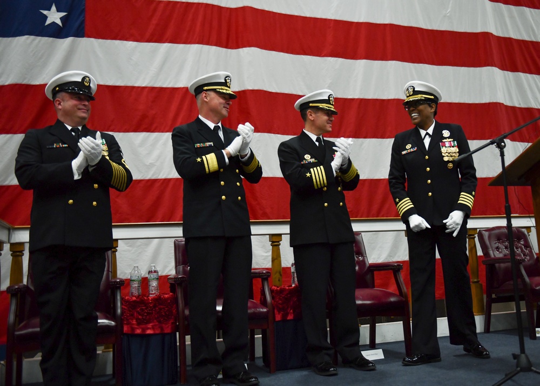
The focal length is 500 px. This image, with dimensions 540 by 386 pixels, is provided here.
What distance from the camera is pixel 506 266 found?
13.2 feet

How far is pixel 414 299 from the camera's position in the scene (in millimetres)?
3016

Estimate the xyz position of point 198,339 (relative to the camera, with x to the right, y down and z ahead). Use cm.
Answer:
(-36, 75, 257)

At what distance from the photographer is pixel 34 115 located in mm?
4098

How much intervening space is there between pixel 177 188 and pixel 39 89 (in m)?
1.39

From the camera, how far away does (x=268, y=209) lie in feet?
14.8

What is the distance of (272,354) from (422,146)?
1546 mm

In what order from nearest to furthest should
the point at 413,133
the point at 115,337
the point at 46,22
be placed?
the point at 115,337, the point at 413,133, the point at 46,22

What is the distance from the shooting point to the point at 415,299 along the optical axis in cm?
301

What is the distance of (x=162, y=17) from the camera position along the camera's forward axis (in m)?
4.55

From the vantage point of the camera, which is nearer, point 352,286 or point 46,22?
point 352,286

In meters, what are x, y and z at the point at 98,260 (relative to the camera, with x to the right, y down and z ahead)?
(-0.82, 0.32, 2.42)

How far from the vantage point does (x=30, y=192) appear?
4020 millimetres

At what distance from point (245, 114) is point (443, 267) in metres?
2.31

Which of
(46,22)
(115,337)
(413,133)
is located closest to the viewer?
(115,337)

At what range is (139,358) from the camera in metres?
2.74

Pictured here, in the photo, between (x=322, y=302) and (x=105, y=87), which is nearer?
(x=322, y=302)

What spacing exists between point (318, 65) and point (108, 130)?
209 centimetres

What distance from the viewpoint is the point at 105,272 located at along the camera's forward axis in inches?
122

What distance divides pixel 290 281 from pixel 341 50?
2341 mm

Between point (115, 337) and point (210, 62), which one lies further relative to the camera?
point (210, 62)

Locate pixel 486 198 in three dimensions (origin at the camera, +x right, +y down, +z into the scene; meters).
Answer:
(2.22, 0.06, 5.16)

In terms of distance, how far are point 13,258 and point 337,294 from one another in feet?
6.51
